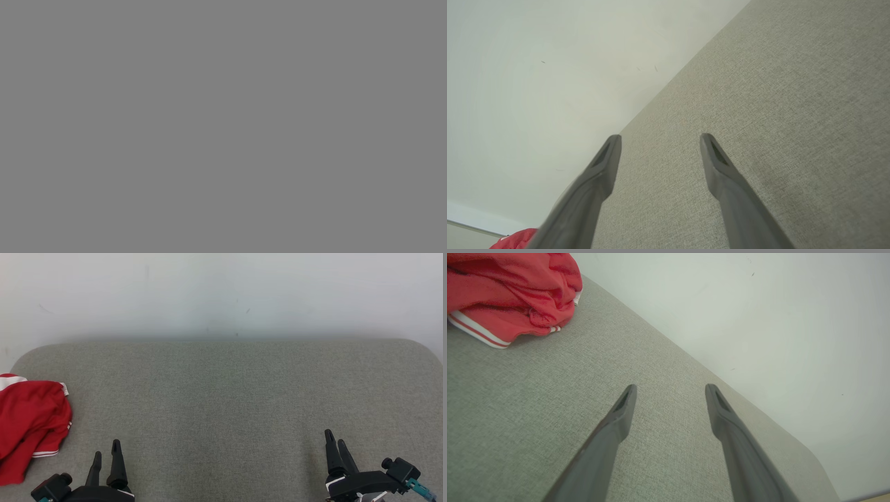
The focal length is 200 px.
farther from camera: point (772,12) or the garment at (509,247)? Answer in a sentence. In this photo, of point (772,12) and the garment at (509,247), the more distant one is the garment at (509,247).
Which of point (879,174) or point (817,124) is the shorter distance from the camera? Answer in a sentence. Checking point (879,174) against point (817,124), the one with less depth is point (879,174).
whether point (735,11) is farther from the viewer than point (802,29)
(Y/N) Y.
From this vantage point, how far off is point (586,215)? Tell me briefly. Measured from the camera, point (586,215) is 67 mm away.
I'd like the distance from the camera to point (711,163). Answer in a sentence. In this image, the depth of point (711,163) is roughly 86 mm.
